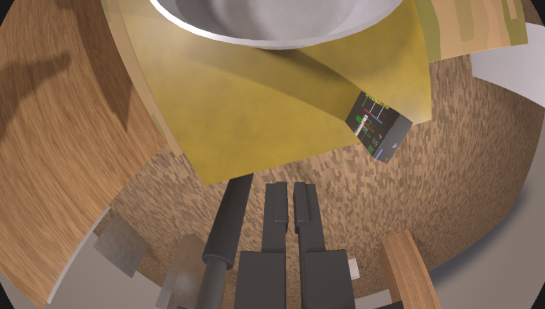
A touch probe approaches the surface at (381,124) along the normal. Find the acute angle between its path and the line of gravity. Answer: 90°.
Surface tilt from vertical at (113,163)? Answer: 0°.
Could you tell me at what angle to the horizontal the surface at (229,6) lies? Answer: 0°.
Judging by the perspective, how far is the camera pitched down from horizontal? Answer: 60°.
